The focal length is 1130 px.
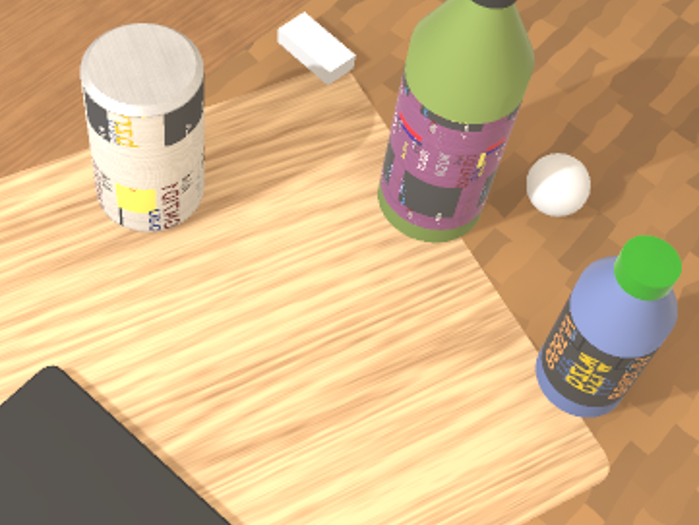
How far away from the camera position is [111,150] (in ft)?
2.03

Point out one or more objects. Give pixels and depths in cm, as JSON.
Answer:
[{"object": "can", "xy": [146, 124], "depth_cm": 59.4}, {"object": "ball", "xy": [558, 185], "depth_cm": 69.6}, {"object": "bottle", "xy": [457, 103], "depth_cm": 59.0}]

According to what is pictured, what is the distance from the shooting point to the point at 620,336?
22.77 inches

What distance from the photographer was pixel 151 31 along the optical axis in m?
0.61

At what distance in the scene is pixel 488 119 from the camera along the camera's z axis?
0.60 meters

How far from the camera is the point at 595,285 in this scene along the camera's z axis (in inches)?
22.93

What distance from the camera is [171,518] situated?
0.59 metres
